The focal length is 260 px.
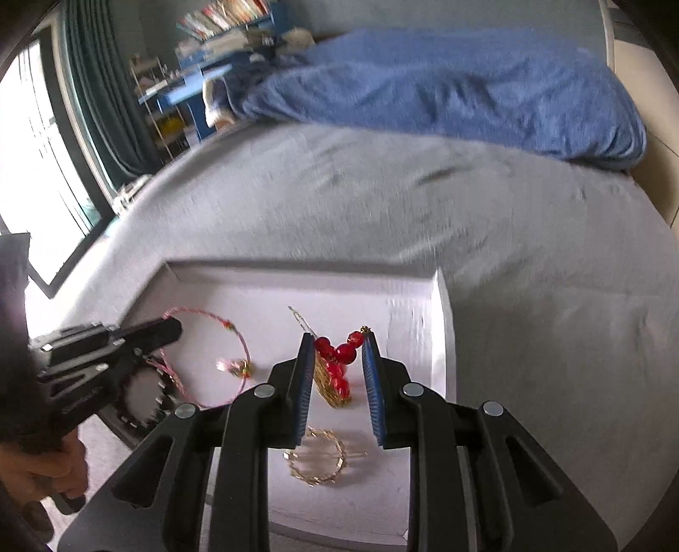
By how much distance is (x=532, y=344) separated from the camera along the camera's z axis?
165 millimetres

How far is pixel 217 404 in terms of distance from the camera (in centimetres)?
17.3

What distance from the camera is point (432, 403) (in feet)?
0.233

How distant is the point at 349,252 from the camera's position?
27.1 centimetres

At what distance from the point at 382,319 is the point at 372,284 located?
2.9cm

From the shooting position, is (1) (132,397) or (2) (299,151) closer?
(1) (132,397)

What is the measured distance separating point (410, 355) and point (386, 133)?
1.894 ft

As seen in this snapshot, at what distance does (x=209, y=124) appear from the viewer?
0.717 meters

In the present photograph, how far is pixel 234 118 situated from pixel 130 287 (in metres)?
0.678

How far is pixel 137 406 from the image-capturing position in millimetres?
170

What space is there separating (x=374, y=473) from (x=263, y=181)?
441mm

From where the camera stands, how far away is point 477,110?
47.4 cm

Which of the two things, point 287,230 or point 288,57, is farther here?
point 288,57

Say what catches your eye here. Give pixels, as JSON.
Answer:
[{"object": "gold beaded ring", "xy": [316, 461]}, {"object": "thin pink bracelet", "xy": [229, 336]}]

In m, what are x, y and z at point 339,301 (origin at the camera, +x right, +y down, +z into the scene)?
(0.002, 0.019, 0.223)

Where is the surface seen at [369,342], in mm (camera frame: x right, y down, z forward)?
(14, 27, 109)

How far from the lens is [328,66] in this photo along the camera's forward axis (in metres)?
0.608

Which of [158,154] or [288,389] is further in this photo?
[158,154]
